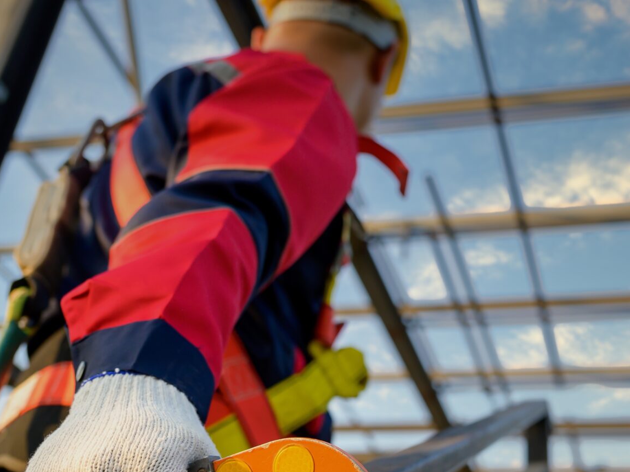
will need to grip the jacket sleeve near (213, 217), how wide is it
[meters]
It measures about 0.20 m.
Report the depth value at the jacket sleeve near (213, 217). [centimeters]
The camera is 90 cm from the jacket sleeve near (213, 217).
